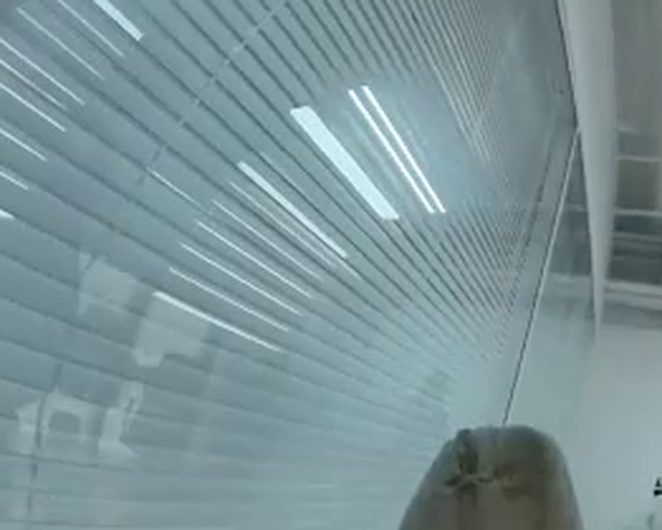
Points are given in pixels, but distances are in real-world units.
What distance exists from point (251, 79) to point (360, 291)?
0.786 feet

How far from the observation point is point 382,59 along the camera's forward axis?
44.5cm

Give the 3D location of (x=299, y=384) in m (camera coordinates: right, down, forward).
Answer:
(-0.035, 0.119, 0.383)

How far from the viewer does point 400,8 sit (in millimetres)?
461

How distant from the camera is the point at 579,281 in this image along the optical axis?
5.048ft

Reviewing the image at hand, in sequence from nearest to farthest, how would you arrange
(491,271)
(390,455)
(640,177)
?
1. (390,455)
2. (491,271)
3. (640,177)

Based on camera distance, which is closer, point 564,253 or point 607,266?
point 564,253

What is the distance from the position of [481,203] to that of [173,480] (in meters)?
0.627

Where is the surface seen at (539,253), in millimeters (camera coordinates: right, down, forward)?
(578, -54, 984)

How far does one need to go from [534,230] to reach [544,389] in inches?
25.82

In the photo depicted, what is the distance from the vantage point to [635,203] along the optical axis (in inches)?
93.37

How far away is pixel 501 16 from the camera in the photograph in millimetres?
680

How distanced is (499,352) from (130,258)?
775 mm

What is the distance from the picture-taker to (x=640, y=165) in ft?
6.945

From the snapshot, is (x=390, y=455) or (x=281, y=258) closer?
(x=281, y=258)

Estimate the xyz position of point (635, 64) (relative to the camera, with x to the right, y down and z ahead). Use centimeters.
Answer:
(158.4, -127.7, 168.9)

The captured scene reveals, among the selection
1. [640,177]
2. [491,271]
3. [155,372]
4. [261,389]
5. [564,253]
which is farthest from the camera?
[640,177]

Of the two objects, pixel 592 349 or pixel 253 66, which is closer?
pixel 253 66

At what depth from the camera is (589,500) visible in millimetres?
2039

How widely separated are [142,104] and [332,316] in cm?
25.6

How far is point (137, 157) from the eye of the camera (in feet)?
0.892

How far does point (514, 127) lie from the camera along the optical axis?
77.0 centimetres

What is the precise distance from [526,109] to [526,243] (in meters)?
0.330
